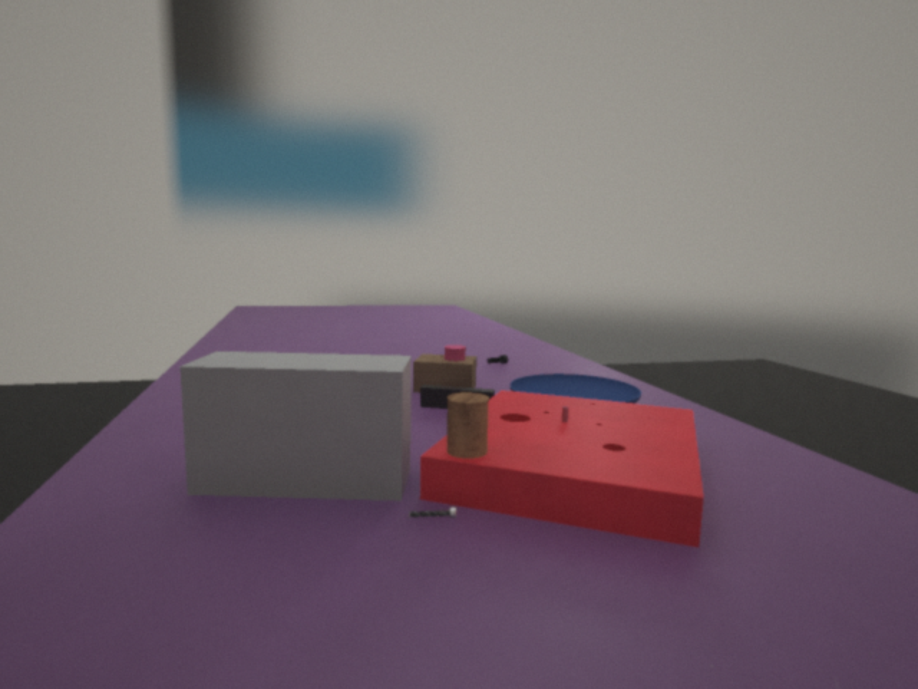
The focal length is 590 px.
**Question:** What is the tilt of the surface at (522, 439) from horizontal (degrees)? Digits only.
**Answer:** 0

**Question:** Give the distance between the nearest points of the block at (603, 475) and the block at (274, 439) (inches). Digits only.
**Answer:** 0.4

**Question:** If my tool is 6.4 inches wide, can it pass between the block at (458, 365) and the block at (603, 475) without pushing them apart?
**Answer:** no

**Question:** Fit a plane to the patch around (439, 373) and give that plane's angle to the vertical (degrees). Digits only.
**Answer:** 0

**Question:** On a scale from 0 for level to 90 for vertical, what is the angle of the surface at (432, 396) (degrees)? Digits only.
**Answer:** 90

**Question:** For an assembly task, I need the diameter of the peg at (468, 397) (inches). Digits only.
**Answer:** 1.0

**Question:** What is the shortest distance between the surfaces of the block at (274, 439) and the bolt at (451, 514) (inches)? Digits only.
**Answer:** 1.0

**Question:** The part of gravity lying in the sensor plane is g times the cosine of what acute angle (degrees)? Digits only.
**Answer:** 9

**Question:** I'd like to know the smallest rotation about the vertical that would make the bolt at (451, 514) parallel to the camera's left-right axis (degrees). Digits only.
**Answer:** 7

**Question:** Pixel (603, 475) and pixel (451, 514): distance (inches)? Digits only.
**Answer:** 3.5

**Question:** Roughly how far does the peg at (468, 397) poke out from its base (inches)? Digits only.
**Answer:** 1.4

